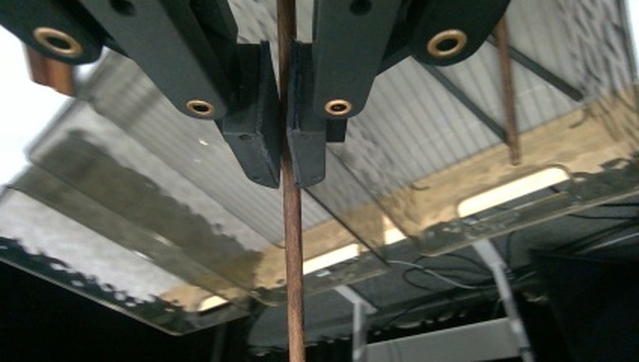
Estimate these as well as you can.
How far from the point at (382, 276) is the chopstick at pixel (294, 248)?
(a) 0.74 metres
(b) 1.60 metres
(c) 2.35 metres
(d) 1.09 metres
b
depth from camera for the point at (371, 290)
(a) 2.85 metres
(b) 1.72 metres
b
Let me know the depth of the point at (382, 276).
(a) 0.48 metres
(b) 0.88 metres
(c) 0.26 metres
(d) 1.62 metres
d
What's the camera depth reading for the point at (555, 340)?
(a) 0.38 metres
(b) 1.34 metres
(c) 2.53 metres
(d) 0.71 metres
b
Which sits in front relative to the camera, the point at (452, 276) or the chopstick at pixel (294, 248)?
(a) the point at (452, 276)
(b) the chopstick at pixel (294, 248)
b
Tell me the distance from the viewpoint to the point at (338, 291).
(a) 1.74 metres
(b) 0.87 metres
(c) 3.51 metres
a
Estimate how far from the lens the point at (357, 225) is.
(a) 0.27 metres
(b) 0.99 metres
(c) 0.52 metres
a
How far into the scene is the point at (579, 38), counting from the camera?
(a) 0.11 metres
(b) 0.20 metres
b
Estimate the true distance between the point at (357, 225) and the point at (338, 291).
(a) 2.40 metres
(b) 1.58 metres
b
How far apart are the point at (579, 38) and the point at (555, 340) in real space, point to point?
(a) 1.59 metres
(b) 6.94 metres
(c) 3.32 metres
a
